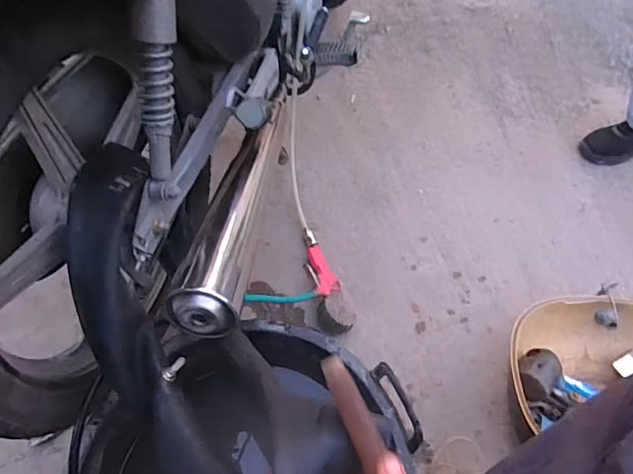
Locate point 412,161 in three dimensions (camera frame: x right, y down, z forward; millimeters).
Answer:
(241, -188, 1139)

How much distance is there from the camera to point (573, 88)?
131.1 centimetres

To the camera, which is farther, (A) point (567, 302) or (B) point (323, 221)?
(B) point (323, 221)

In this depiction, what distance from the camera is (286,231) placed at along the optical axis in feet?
3.296

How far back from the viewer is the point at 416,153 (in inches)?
45.44

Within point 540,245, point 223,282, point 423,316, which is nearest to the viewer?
point 223,282

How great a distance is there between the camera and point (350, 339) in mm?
853

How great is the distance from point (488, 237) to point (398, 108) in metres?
0.462

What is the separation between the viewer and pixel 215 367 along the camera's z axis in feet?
2.162

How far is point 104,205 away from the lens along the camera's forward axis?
529 millimetres

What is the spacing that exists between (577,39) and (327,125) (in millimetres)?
874

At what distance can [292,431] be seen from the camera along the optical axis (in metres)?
0.312

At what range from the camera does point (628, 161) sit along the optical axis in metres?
1.139

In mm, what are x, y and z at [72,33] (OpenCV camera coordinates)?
(-256, -214, 477)

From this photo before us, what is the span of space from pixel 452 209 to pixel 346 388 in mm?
817

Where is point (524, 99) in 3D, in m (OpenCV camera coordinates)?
(0.588, -0.389, 1.285)

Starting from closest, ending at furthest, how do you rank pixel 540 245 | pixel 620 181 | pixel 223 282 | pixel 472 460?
pixel 223 282 < pixel 472 460 < pixel 540 245 < pixel 620 181

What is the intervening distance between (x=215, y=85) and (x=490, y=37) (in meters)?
1.062

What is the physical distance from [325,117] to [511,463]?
3.025 ft

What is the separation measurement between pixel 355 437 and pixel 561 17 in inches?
64.99

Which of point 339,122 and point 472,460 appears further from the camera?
point 339,122

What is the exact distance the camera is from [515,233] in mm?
1007

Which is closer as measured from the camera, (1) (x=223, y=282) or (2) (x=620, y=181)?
(1) (x=223, y=282)
